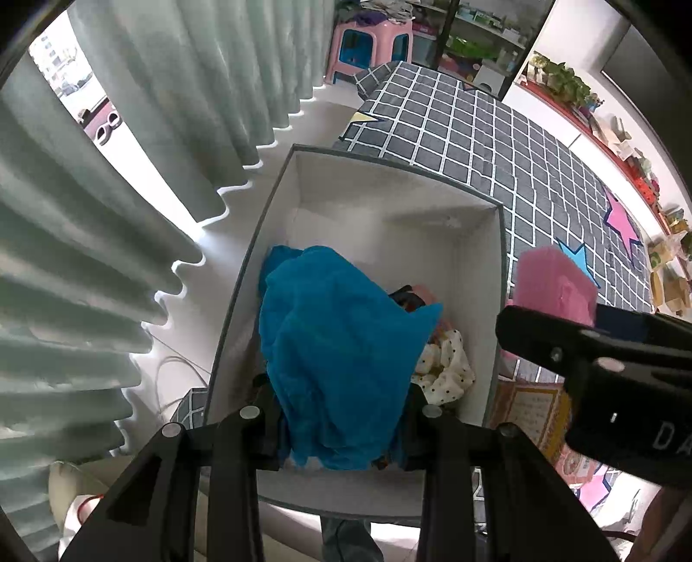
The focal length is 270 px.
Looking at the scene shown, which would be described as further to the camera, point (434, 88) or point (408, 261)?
point (434, 88)

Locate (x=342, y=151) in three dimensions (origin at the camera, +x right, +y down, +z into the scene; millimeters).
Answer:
(3, -123, 206)

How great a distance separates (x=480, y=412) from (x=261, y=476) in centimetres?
17.7

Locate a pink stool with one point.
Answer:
(371, 43)

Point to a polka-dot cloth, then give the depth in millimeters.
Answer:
[445, 372], 199 millimeters

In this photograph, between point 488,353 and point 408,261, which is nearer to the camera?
point 488,353

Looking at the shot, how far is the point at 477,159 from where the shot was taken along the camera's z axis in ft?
1.08

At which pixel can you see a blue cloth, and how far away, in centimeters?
[337, 355], 7.5 centimeters

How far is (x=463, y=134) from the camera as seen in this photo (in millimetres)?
341

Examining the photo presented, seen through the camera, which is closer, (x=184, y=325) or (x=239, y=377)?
(x=239, y=377)

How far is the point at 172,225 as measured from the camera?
66.8cm

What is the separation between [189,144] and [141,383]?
31.88 inches

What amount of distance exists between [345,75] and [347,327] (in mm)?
1495

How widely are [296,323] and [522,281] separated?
9.0 cm

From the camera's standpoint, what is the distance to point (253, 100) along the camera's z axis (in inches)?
27.26

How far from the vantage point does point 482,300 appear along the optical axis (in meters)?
0.21

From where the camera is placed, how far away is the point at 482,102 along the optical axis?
366 millimetres

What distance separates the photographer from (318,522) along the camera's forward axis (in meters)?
0.64

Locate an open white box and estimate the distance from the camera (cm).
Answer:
(389,212), 27.6 cm

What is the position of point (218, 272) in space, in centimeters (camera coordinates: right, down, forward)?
(-41.0, -7.7, 83.5)

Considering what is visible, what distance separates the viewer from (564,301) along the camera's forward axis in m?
0.08
